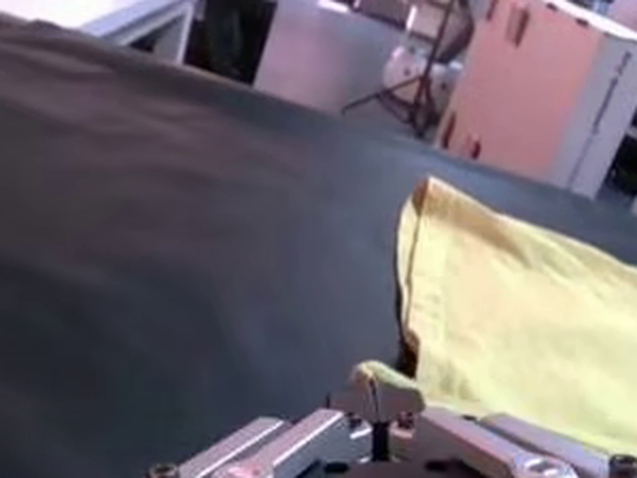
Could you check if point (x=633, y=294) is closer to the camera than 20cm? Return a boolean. false
